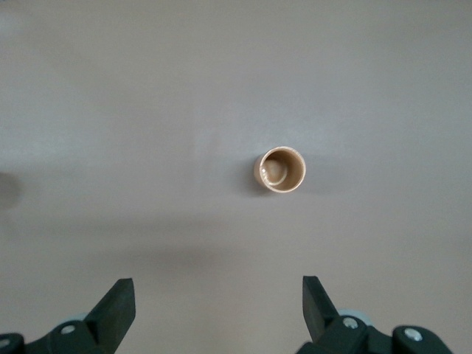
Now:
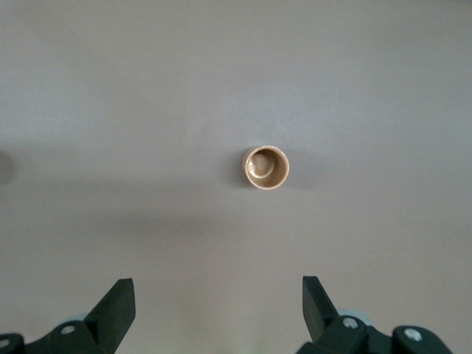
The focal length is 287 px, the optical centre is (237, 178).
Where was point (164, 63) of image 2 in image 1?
[170, 75]
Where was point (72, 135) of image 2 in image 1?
[78, 152]
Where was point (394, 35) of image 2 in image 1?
[397, 33]
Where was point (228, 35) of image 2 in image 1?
[232, 43]
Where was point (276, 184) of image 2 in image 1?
[293, 186]
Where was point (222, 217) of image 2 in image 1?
[236, 228]
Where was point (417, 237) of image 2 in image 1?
[444, 238]
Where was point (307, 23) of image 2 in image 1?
[309, 27]
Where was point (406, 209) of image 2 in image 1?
[429, 208]
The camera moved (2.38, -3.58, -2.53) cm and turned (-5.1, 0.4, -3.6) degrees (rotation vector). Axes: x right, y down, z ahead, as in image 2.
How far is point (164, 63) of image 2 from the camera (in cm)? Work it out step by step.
In image 1: (170, 75)
Lens distortion: small
Without the rotation = (170, 75) rotated by (5.1, -0.4, 3.6) degrees = (173, 41)
Parallax in y = 41 − 63 = -22 px
Pixels from centre = 41 − 178 = -137 px
Depth = (focal length × move down − pixels from centre × move ahead) ÷ parallax = (287 × (-3.58) − (-137) × (-2.53)) ÷ (-22) = (-1027.46 − 346.61) ÷ (-22) = -1374.07 ÷ (-22) = 62.5 cm
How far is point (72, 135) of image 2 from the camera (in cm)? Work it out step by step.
In image 1: (78, 152)
Lens distortion: small
Without the rotation = (78, 152) rotated by (5.1, -0.4, 3.6) degrees = (76, 116)
Parallax in y = 116 − 135 = -19 px
Pixels from centre = 116 − 178 = -62 px
Depth = (focal length × move down − pixels from centre × move ahead) ÷ parallax = (287 × (-3.58) − (-62) × (-2.53)) ÷ (-19) = (-1027.46 − 156.86) ÷ (-19) = -1184.32 ÷ (-19) = 62.3 cm
